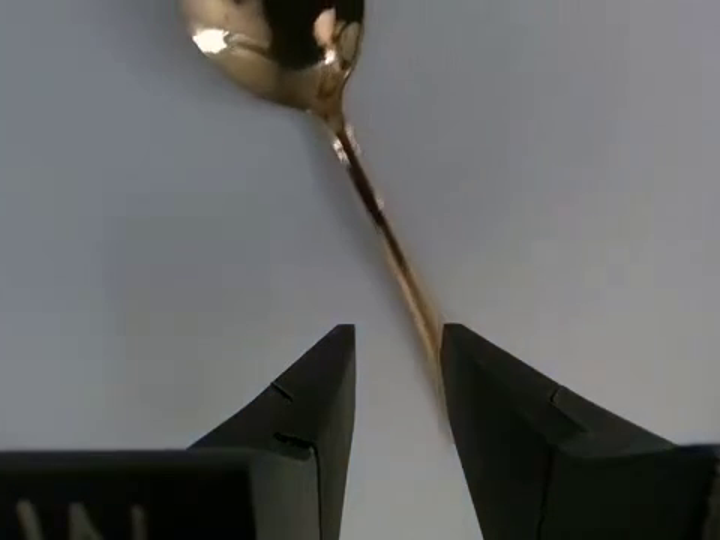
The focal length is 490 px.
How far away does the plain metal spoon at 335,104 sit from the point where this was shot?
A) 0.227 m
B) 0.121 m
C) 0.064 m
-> B)
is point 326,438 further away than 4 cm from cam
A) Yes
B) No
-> A)
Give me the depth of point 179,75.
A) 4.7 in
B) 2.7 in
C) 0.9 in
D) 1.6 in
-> A)
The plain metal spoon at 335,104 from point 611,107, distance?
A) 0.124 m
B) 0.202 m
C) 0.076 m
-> C)
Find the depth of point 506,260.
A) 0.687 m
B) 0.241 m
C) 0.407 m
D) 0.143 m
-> D)
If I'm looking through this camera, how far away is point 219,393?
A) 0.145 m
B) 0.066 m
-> A)
